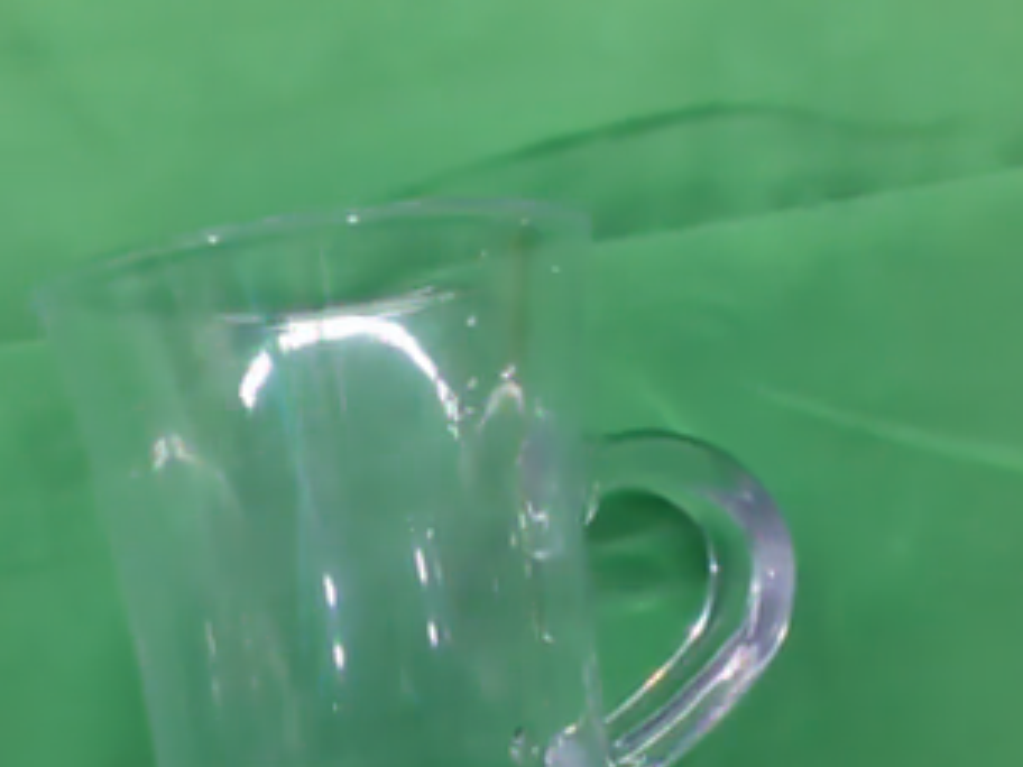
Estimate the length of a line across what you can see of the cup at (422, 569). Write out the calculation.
Physical size: about 12.1 cm
Opposite edges: (136, 639), (760, 487)
Size in the image = sqrt((760 - 136)^2 + (639 - 487)^2) = 642 px
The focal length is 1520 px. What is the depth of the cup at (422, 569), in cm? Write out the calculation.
Distance = focal length * physical size / size in the image = 1520 * 12.1 / 642 = 28.6 cm
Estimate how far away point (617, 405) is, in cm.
28.6
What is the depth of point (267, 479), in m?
0.284
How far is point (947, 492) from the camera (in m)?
0.284
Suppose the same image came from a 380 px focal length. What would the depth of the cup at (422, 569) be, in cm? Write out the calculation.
Distance = focal length * physical size / size in the image = 380 * 12.1 / 642 = 7.2 cm
